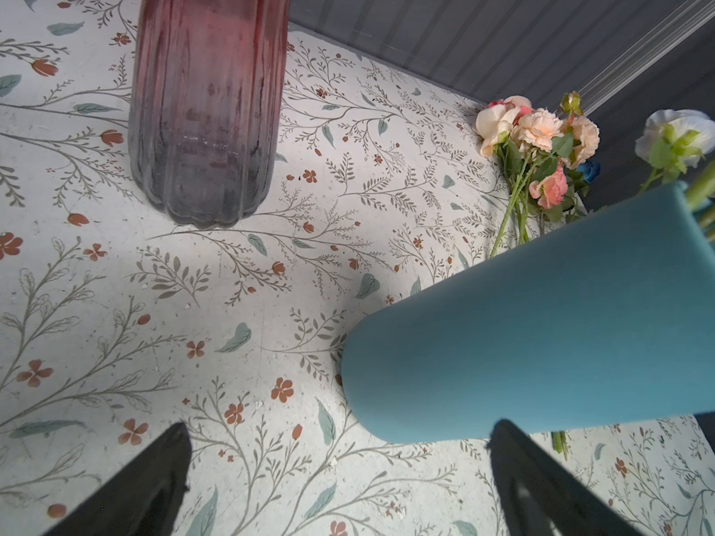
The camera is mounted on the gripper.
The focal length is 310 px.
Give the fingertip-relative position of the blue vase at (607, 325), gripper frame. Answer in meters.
Right: 0.089 m, up: 0.025 m, forward: 0.019 m.

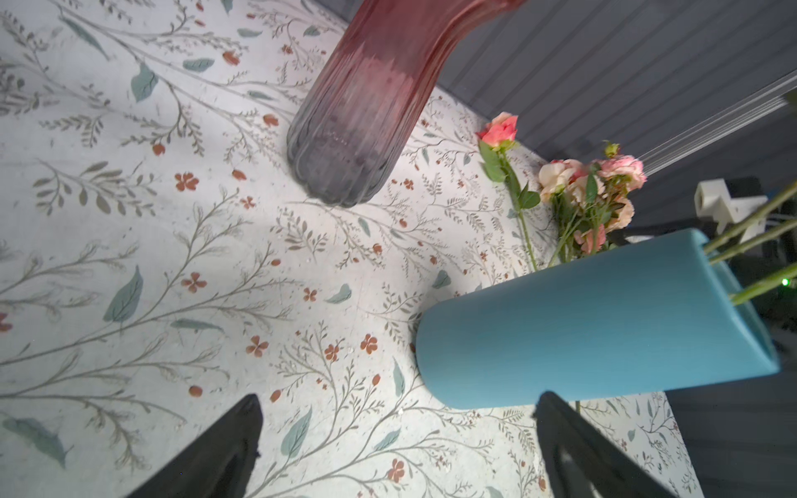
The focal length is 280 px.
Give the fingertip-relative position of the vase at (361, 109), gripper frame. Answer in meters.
Left: 0.027 m, up: 0.081 m, forward: 0.163 m.

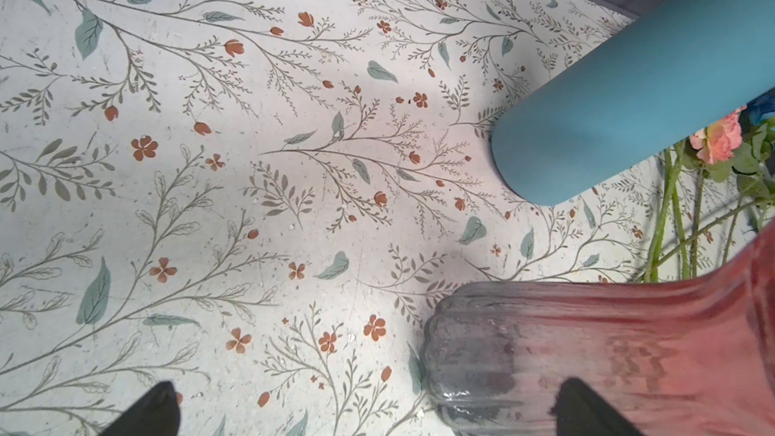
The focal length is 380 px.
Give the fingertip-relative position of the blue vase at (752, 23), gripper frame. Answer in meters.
Right: 0.209 m, up: 0.066 m, forward: 0.159 m.

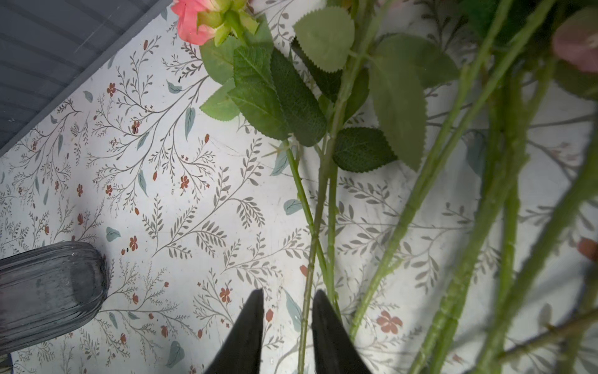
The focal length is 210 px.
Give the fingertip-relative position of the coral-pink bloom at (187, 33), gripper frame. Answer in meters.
Left: 0.093 m, up: 0.116 m, forward: 0.160 m.

